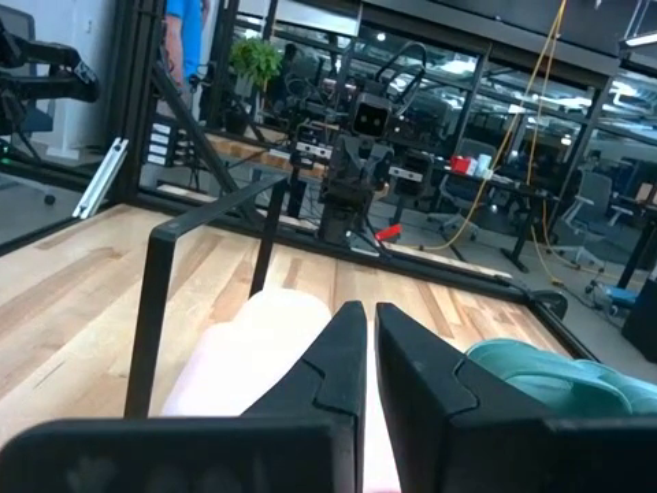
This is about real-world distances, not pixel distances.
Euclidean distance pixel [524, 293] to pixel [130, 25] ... 783 millimetres
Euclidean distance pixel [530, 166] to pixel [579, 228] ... 881 millimetres
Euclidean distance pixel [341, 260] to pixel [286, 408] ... 703 millimetres
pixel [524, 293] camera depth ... 791 millimetres
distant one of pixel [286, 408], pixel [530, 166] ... pixel [530, 166]
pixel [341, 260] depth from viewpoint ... 763 millimetres
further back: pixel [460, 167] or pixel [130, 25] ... pixel [460, 167]
